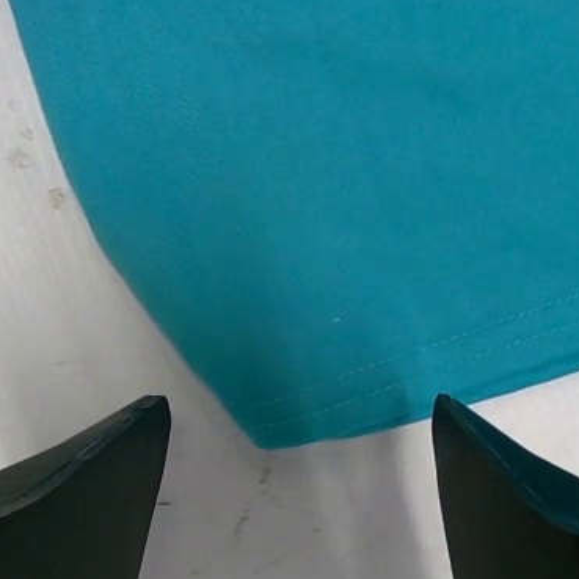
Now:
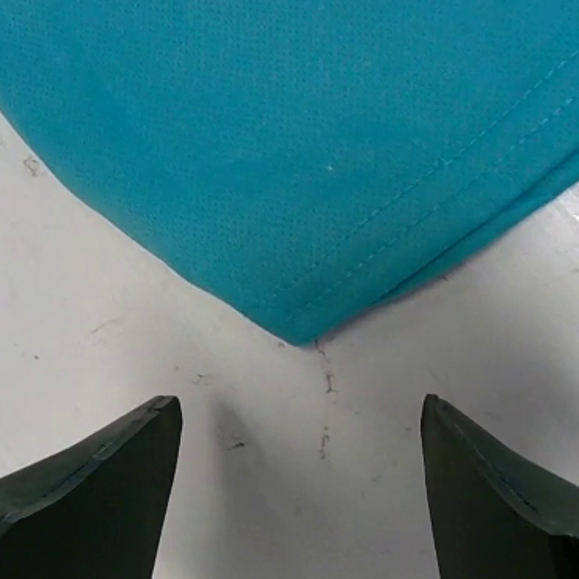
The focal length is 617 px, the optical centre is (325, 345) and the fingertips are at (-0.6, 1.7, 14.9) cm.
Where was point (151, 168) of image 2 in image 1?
[184, 257]
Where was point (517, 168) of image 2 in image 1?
[469, 372]
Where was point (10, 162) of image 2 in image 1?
[34, 185]
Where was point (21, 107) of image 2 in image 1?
[77, 147]
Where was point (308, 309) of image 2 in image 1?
[278, 422]
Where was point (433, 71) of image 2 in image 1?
[436, 278]
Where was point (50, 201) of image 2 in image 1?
[65, 238]
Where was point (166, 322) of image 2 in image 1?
[137, 382]
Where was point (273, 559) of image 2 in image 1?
out of view
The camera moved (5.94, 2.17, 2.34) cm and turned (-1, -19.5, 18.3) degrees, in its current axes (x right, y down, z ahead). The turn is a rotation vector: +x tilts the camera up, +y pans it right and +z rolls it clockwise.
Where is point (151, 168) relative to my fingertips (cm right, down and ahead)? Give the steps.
Same point in image 1: (184, 257)
Lens distortion: small
Corrected for the turn = (184, 257) rotated by (1, 19.5, -18.3) degrees = (371, 263)
Disparity in x = 371 − 151 = 220 px
Pixels from centre = 371 − 325 = 46 px
Depth = (focal length × move right − pixels from centre × move ahead) ÷ disparity = (617 × 5.94 − 46 × 2.34) ÷ 220 = (3664.98 − 107.64) ÷ 220 = 3557.34 ÷ 220 = 16.2 cm
Right of the camera = (x − centre x) × depth ÷ focal length = (151 − 325) × 16.2 ÷ 617 = -4.6 cm
Down from the camera = (y − centre y) × depth ÷ focal length = (168 − 345) × 16.2 ÷ 617 = -4.6 cm
Offset = (right, down, depth) − fingertips = (-4.6, -4.6, 16.2) − (-0.6, 1.7, 14.9) = (-4.0, -6.3, 1.3) cm
Between the fingers? no
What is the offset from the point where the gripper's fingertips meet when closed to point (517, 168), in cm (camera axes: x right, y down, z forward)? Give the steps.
Same point in image 1: (469, 372)
Lens distortion: small
Corrected for the turn = (469, 372) rotated by (1, 19.5, -18.3) degrees = (716, 274)
Disparity in x = 716 − 517 = 199 px
Pixels from centre = 716 − 325 = 391 px
Depth = (focal length × move right − pixels from centre × move ahead) ÷ disparity = (617 × 5.94 − 391 × 2.34) ÷ 199 = (3664.98 − 914.94) ÷ 199 = 2750.04 ÷ 199 = 13.8 cm
Right of the camera = (x − centre x) × depth ÷ focal length = (517 − 325) × 13.8 ÷ 617 = 4.3 cm
Down from the camera = (y − centre y) × depth ÷ focal length = (168 − 345) × 13.8 ÷ 617 = -4.0 cm
Offset = (right, down, depth) − fingertips = (4.3, -4.0, 13.8) − (-0.6, 1.7, 14.9) = (4.9, -5.7, -1.1) cm
Between the fingers? no
